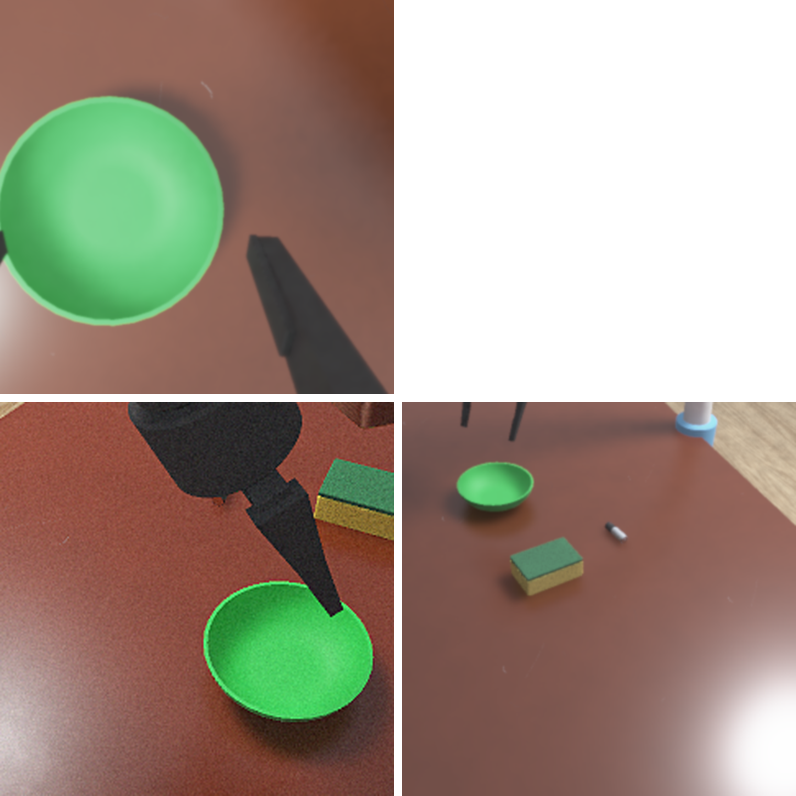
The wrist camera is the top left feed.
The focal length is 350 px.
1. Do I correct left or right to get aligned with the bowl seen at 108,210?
Left.
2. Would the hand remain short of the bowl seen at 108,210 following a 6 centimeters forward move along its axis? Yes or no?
Yes.
